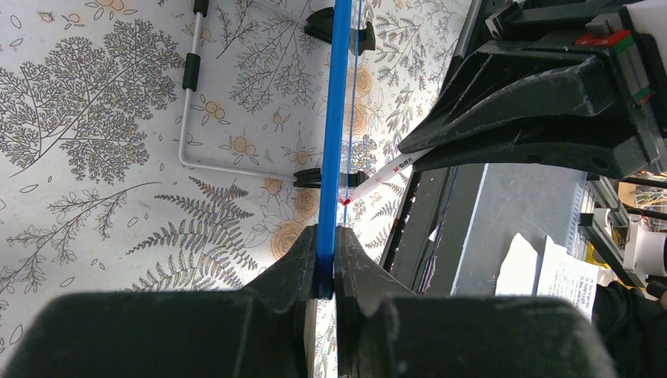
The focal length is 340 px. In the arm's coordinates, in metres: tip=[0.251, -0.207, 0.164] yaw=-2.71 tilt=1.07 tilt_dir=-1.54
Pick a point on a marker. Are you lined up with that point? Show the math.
Marker: at (403, 161)
Where the gripper would land if lowered vertically: (222, 224)
Error right in the image ≈ 0.087 m
Error up in the image ≈ 0.045 m
Image right, in the arm's axes = (cos(yaw), sin(yaw)) = (cos(-2.71), sin(-2.71)) = (-0.908, -0.418)
Image up, in the arm's axes = (-sin(yaw), cos(yaw)) = (0.418, -0.908)
Move = error right × image right + error up × image up = 0.087 × (-0.908, -0.418) + 0.045 × (0.418, -0.908) = (-0.060, -0.077) m
Goal = tip + move = (0.251, -0.207) + (-0.060, -0.077) = (0.191, -0.284) m
Length of the move = √((-0.060)² + (-0.077)²) = 0.098 m
Lined up (within 0.02 m)? 0.098 ≥ 0.02, so no
